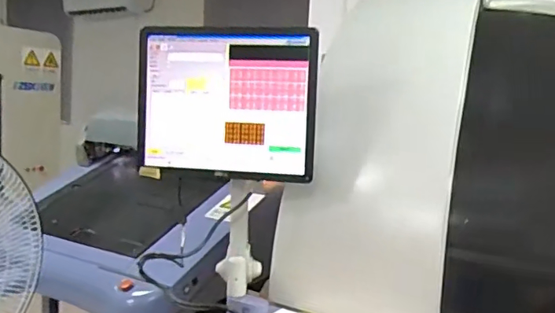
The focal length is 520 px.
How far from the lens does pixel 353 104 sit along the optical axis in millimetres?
1089

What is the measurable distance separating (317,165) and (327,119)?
99 mm

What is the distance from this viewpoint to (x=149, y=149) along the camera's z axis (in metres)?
1.096

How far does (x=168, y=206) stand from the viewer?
196.4 cm

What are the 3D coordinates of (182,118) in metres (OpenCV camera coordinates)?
(-0.198, -0.080, 1.094)

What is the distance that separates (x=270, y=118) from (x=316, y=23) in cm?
110.1

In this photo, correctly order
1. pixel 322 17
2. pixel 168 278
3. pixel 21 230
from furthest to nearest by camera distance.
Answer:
pixel 322 17, pixel 168 278, pixel 21 230

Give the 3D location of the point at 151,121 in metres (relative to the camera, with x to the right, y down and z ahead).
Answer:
(-0.265, -0.073, 1.099)

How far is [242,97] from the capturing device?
3.481 ft

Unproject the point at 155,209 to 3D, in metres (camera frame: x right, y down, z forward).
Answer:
(-0.450, 0.196, 1.929)

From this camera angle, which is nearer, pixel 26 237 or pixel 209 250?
pixel 26 237

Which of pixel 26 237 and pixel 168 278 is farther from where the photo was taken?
pixel 168 278

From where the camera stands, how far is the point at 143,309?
1730mm

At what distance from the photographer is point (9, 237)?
1001 mm

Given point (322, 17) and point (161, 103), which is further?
point (322, 17)

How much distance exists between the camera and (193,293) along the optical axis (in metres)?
1.722

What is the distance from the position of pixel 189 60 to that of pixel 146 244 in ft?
3.340

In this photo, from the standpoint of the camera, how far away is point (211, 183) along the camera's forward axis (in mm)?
1965

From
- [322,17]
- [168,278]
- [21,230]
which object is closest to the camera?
[21,230]

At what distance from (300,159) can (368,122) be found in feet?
0.566

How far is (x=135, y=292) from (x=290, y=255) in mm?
782

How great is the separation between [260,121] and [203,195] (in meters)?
0.945

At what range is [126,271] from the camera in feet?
6.169
